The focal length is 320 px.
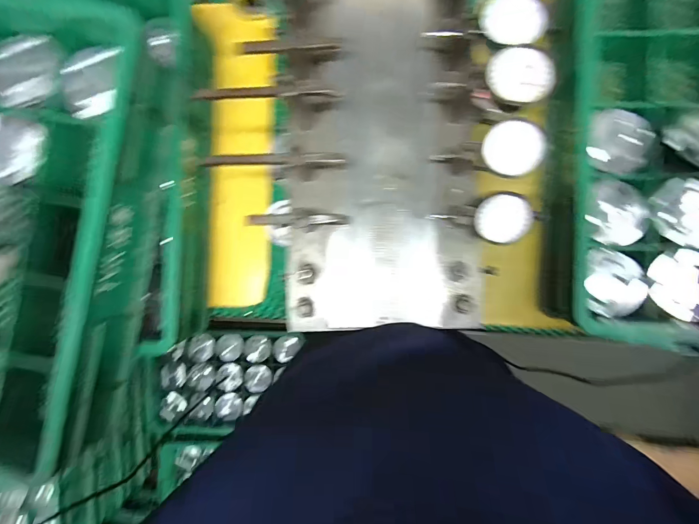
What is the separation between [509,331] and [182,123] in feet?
1.826

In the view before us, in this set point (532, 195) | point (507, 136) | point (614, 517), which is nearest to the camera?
point (614, 517)

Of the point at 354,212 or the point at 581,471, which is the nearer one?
the point at 581,471

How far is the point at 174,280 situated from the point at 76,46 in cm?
29.5

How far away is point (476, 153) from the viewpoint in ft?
1.019

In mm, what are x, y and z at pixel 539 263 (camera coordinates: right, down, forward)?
(290, 3, 485)

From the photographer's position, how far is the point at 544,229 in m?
0.473

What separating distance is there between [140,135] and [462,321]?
0.425 meters

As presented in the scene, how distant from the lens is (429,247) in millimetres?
353

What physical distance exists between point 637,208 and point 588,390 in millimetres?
258

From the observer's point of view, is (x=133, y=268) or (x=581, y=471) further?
(x=133, y=268)

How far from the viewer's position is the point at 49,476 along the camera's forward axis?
323 millimetres

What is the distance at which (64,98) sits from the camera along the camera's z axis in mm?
370

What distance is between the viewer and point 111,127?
1.088 ft

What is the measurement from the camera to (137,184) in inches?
15.06

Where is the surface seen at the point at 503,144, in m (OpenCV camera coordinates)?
(0.148, -0.112, 0.306)

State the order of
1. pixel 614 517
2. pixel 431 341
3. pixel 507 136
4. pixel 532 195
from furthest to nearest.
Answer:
1. pixel 532 195
2. pixel 431 341
3. pixel 507 136
4. pixel 614 517

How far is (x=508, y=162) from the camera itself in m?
0.313

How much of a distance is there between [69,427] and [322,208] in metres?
0.359

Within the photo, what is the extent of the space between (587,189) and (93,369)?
628 mm

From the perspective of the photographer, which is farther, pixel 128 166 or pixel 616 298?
pixel 616 298

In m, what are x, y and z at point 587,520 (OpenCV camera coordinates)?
(0.164, 0.178, 0.219)

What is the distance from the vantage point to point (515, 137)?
30.7cm
